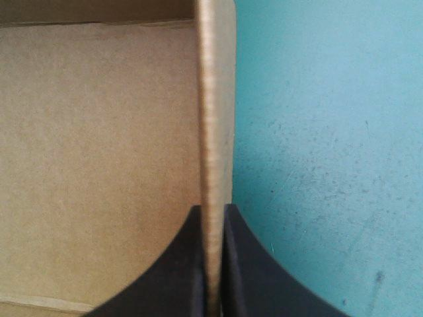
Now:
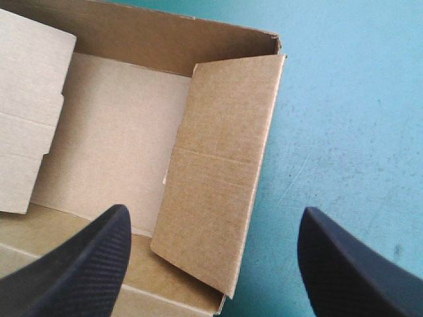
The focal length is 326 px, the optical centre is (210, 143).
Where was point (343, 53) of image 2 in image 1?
[332, 75]
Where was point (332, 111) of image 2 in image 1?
[318, 130]
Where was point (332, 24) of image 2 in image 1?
[323, 48]
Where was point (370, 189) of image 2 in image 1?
[352, 211]
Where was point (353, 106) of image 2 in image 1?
[340, 126]
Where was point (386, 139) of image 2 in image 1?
[372, 160]
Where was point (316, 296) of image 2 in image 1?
on the gripper
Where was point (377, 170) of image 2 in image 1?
[360, 191]
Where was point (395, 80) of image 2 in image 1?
[384, 102]
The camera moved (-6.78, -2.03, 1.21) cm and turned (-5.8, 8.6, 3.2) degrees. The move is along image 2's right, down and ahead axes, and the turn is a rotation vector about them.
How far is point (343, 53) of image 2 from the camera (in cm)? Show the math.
In image 1: (332, 75)
Lens distortion: small
Without the rotation = (332, 75) rotated by (5.8, -8.6, -3.2) degrees = (277, 38)
Parallax in x = 277 − 343 = -66 px
Pixels from centre = 277 − 210 = 67 px
Depth = (focal length × move right − pixels from centre × move ahead) / parallax = (326 × (-6.78) − 67 × 1.21) / (-66) = (-2210.28 − 81.07) / (-66) = -2291.35 / (-66) = 34.7 cm
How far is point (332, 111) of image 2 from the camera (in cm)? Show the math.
In image 1: (318, 130)
Lens distortion: small
Without the rotation = (318, 130) rotated by (5.8, -8.6, -3.2) degrees = (265, 93)
Parallax in x = 265 − 332 = -67 px
Pixels from centre = 265 − 210 = 55 px
Depth = (focal length × move right − pixels from centre × move ahead) / parallax = (326 × (-6.78) − 55 × 1.21) / (-67) = (-2210.28 − 66.55) / (-67) = -2276.83 / (-67) = 34.0 cm
